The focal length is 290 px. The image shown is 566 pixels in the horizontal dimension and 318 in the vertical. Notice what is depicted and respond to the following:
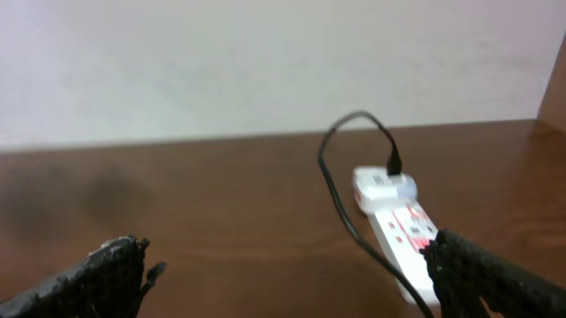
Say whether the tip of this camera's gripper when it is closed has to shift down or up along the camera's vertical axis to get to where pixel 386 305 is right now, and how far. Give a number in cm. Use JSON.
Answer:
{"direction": "down", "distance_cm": 10.3}

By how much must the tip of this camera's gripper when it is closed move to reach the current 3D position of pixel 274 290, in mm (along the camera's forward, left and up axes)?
(192, 6, -98)

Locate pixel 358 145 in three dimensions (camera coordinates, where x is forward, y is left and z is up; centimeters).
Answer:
(54.8, -14.9, 2.4)

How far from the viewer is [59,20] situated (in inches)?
19.83

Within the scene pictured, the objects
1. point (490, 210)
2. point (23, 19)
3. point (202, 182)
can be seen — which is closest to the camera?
point (490, 210)

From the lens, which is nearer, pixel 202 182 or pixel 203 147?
pixel 202 182

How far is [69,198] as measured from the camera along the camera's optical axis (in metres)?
0.451

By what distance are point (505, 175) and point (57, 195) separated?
2.321 feet

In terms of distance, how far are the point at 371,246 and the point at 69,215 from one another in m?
0.420

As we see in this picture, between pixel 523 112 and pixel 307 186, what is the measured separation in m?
0.527

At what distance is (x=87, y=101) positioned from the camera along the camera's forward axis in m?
0.570

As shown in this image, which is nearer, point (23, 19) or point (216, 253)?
point (216, 253)

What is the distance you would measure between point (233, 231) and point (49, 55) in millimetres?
497

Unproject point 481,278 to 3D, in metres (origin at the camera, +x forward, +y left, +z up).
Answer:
(0.068, -0.048, -0.029)

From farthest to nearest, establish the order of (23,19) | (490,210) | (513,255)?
1. (23,19)
2. (490,210)
3. (513,255)

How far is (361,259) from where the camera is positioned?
313mm

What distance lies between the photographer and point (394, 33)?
52.5cm

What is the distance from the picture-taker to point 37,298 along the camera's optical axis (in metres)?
0.062

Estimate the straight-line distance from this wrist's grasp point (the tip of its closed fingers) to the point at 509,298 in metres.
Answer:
0.060

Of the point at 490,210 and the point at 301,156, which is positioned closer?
the point at 490,210

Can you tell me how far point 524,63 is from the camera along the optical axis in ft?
1.837

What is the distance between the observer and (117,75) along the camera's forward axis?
1.795 feet

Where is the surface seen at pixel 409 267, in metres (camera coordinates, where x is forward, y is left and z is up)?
(0.272, -0.123, -0.104)

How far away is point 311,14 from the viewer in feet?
1.654

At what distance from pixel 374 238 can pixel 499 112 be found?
489mm

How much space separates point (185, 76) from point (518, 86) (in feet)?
2.202

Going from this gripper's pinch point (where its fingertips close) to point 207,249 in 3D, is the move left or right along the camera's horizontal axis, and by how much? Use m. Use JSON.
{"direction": "left", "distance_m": 0.086}
